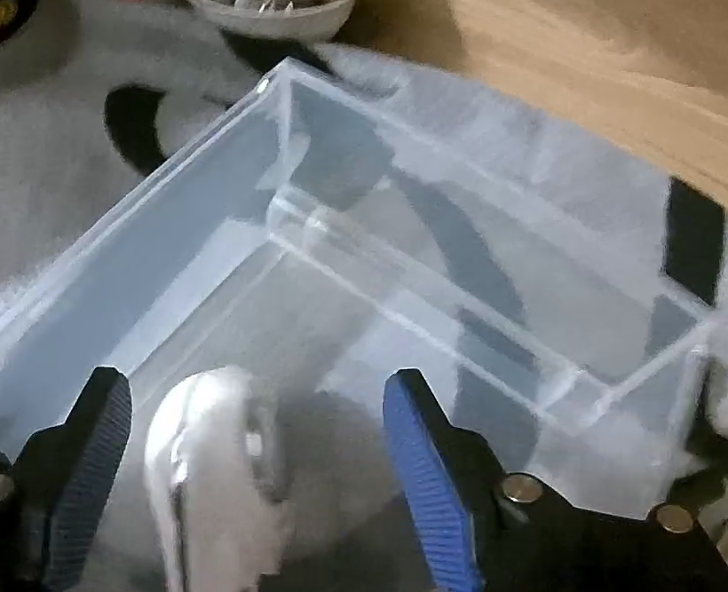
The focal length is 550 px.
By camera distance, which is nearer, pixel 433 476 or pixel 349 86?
pixel 433 476

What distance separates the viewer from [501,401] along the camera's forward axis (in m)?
0.203

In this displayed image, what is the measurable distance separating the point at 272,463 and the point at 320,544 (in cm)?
3.2

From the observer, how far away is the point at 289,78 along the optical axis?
0.167 meters

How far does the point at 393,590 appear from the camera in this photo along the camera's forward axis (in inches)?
6.45

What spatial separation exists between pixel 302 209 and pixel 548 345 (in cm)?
10.8

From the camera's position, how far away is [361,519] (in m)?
0.174

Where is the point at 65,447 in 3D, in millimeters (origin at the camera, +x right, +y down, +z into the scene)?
(-50, 28, 82)

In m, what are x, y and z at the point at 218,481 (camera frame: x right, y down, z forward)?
(-0.042, 0.056, 0.154)

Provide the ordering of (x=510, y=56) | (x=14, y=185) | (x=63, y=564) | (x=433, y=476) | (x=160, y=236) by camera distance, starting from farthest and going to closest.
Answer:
(x=510, y=56) → (x=14, y=185) → (x=160, y=236) → (x=433, y=476) → (x=63, y=564)

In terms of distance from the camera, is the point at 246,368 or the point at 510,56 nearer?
the point at 246,368

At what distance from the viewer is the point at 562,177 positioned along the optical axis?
26.4 centimetres

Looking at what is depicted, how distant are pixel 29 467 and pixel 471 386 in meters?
0.161

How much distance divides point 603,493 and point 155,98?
0.894ft

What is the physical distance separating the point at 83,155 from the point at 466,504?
9.02 inches

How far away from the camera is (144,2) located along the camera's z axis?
247mm

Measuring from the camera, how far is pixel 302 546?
166 mm

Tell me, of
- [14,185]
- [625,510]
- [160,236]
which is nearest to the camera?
[160,236]

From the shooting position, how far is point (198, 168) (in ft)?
0.502

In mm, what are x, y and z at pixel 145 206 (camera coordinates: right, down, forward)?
(-59, -24, 139)

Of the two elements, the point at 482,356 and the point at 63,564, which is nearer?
the point at 63,564

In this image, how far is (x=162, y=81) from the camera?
254mm

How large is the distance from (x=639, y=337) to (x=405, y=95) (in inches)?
6.82
